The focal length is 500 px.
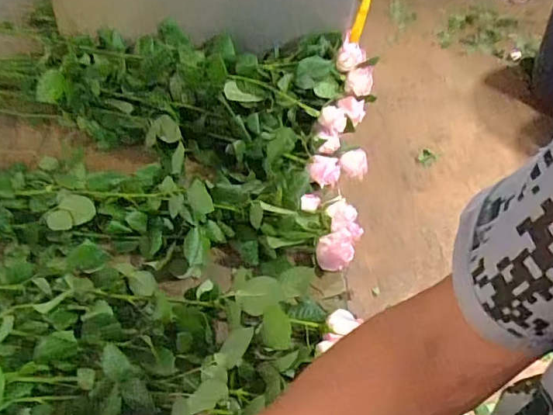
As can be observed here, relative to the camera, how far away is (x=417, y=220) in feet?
5.69

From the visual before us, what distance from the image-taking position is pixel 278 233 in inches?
27.34

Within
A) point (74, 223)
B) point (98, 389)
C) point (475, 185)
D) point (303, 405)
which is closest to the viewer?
point (303, 405)

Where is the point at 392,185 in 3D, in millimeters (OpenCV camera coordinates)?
(401, -73, 1816)

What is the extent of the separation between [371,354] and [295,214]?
34.9cm

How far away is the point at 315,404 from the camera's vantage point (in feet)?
1.18

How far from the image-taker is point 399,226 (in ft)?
5.61

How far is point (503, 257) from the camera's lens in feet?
0.97

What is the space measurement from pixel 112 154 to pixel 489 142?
1.64 meters

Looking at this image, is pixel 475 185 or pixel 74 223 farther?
pixel 475 185

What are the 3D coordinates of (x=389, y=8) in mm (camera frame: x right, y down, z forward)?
(519, -928, 2466)

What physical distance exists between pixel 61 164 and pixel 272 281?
0.43 m

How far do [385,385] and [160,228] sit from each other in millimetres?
422

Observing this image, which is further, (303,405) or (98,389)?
(98,389)

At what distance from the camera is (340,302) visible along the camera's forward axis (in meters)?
0.66

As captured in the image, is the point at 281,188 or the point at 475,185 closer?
the point at 281,188

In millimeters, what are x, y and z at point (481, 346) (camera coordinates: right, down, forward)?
(132, 91, 339)

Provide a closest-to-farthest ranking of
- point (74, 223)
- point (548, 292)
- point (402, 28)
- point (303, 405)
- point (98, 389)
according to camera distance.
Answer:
1. point (548, 292)
2. point (303, 405)
3. point (98, 389)
4. point (74, 223)
5. point (402, 28)

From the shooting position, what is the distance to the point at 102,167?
0.80 metres

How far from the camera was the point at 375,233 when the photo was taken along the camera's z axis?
1677 mm

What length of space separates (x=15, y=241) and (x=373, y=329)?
0.51 metres

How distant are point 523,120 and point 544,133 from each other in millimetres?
91

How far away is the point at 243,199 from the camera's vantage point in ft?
2.30
